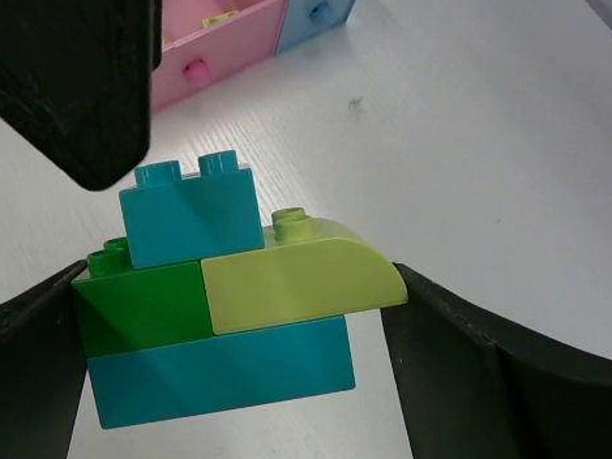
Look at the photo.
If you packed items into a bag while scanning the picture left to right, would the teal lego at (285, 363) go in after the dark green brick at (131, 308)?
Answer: yes
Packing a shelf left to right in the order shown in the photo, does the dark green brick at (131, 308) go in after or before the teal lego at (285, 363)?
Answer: before
